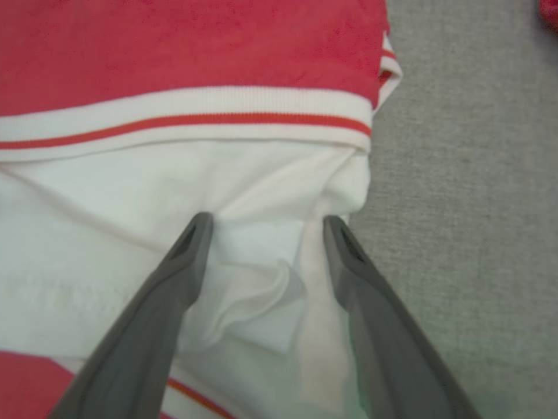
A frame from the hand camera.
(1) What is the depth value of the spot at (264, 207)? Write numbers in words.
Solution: Ten centimetres.
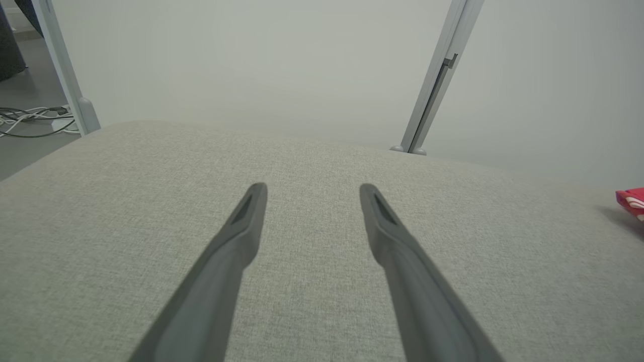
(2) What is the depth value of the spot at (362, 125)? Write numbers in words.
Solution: Seventy-one centimetres.
